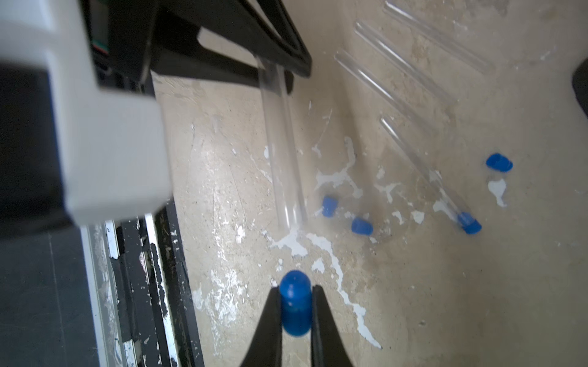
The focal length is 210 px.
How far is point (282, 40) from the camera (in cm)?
11.0
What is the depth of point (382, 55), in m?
0.259
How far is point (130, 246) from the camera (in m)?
0.249
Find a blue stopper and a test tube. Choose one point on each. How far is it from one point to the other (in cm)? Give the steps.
Blue stopper: at (295, 284), depth ≈ 8.6 cm
Test tube: at (460, 212), depth ≈ 23.6 cm
Difference across the image ≈ 19.2 cm
Depth difference = 23.6 - 8.6 = 15.0 cm
Distance = √(difference across the image² + depth difference²) = √(19.2² + 15.0²) = 24.4 cm
